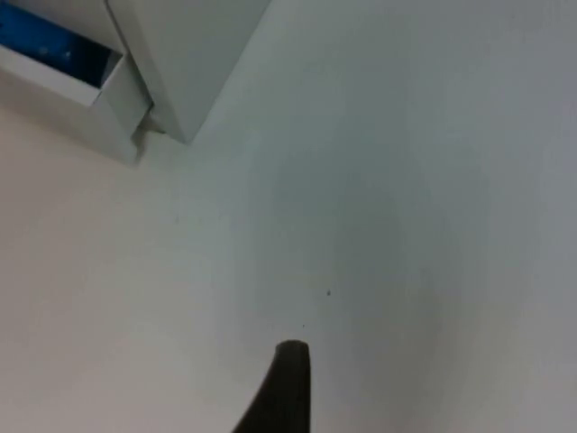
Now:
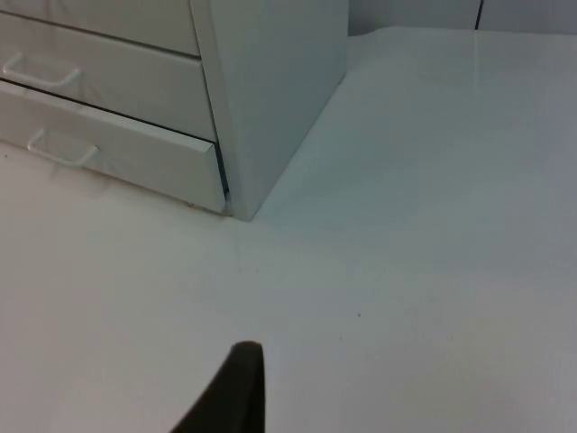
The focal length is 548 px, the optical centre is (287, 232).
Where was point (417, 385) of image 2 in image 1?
[389, 392]
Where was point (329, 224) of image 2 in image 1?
[296, 152]
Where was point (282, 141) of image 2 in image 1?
[234, 23]
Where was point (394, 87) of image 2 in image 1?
out of view
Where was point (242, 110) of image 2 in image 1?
[164, 13]
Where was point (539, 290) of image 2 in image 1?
[551, 264]
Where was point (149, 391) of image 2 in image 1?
[59, 391]
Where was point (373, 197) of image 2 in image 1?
[357, 111]
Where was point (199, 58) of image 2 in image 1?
out of view
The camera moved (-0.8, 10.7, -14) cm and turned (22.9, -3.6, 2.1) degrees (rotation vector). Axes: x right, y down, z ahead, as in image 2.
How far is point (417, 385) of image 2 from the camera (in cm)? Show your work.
Same point in image 1: (389, 392)
Lens distortion: small
Without the rotation = (389, 392) rotated by (-22.9, 3.6, -2.1) degrees = (467, 678)
Disparity in y = 678 - 385 = 293 px
Pixels from centre = 678 - 232 = 446 px
Depth = (focal length * move down - pixels from centre * move ahead) / disparity = (548 * 10.7 - 446 * (-14)) / 293 = (5863.6 - (-6244)) / 293 = 12107.6 / 293 = 41.3 cm
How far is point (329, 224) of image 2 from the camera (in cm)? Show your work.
Same point in image 1: (296, 152)
Lens distortion: small
Without the rotation = (296, 152) rotated by (-22.9, 3.6, -2.1) degrees = (333, 374)
Disparity in y = 374 - 224 = 150 px
Pixels from centre = 374 - 232 = 142 px
Depth = (focal length * move down - pixels from centre * move ahead) / disparity = (548 * 10.7 - 142 * (-14)) / 150 = (5863.6 - (-1988)) / 150 = 7851.6 / 150 = 52.3 cm
